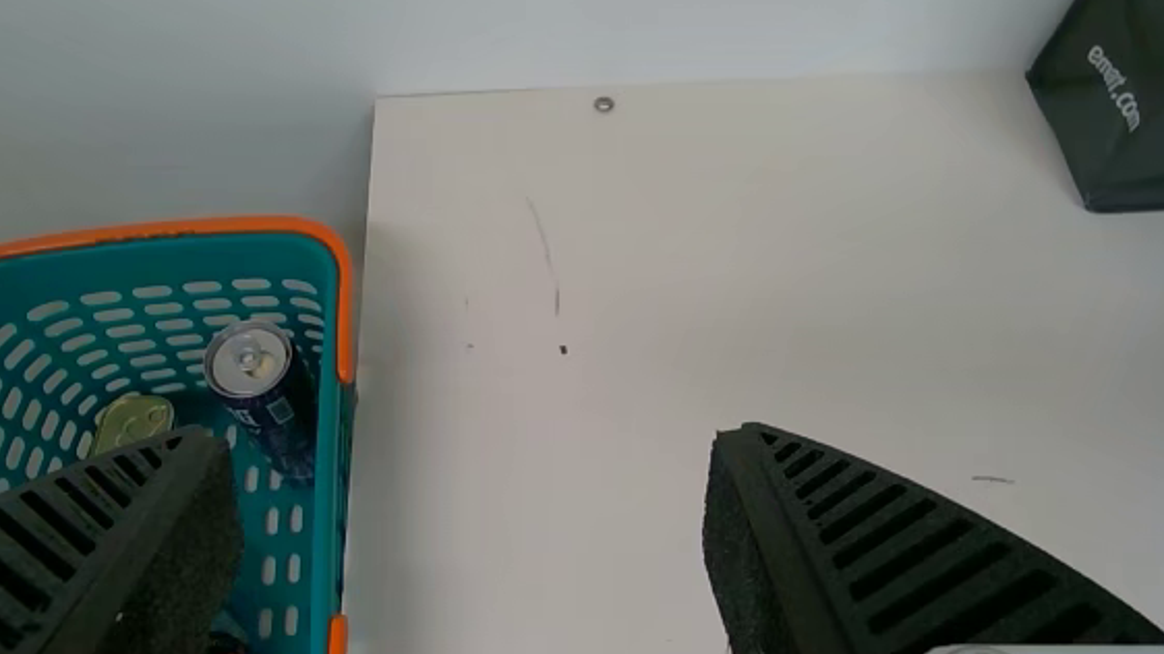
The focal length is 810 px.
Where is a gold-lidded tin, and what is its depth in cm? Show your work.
Pixel: (133, 419)
Opposite edges: (95, 430), (171, 407)
Span in pixels = √((171 − 95)² + (430 − 407)²) = 79 px
Real span ≈ 5.7 cm
Depth = focal length × real span ÷ span in pixels = 810 × 5.7 ÷ 79 = 58.4 cm
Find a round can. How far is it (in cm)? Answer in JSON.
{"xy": [257, 371], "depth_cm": 48.7}
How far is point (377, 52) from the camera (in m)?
0.565
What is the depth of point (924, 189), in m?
0.549
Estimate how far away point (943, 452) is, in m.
0.463
